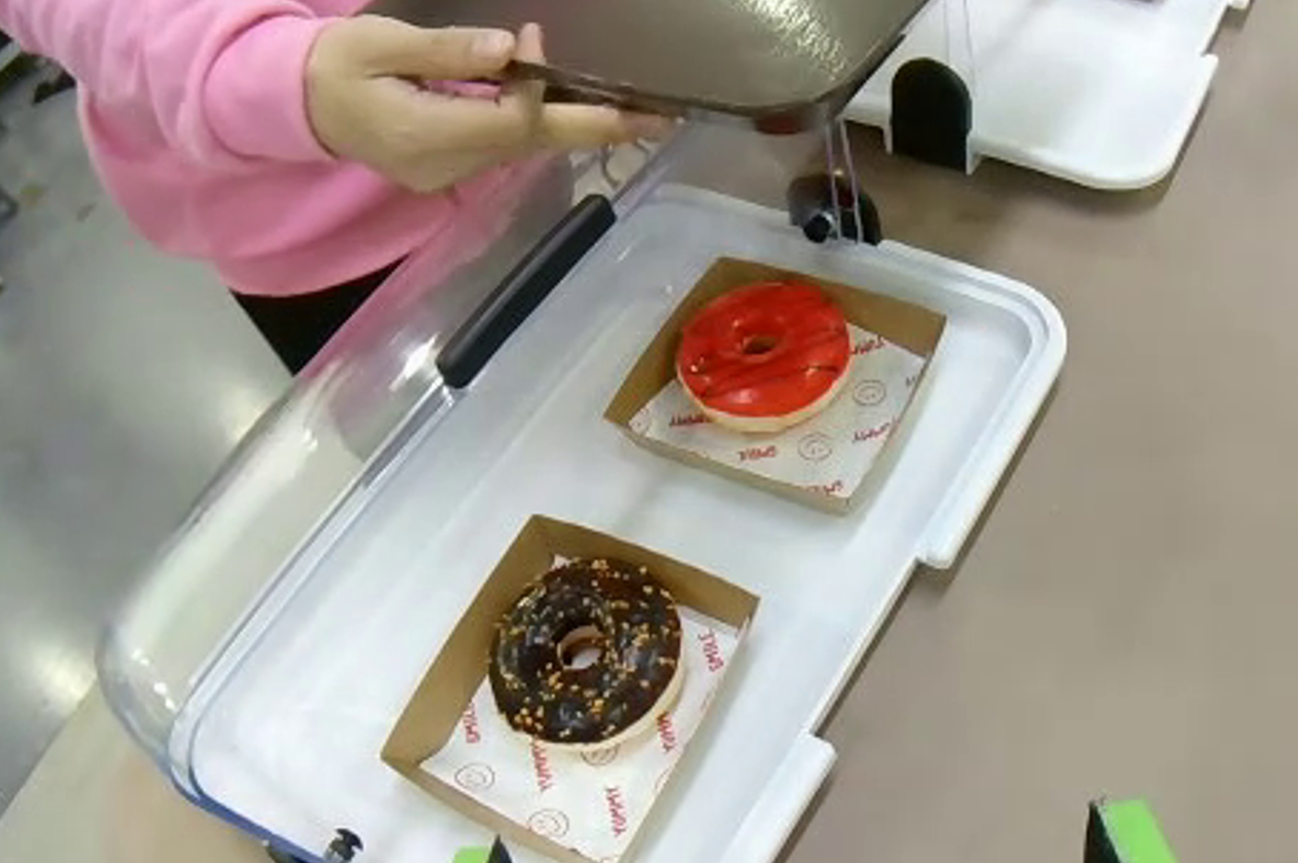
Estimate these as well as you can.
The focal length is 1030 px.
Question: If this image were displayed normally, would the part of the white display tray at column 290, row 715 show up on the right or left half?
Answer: left

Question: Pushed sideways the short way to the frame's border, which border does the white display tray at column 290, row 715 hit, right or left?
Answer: left

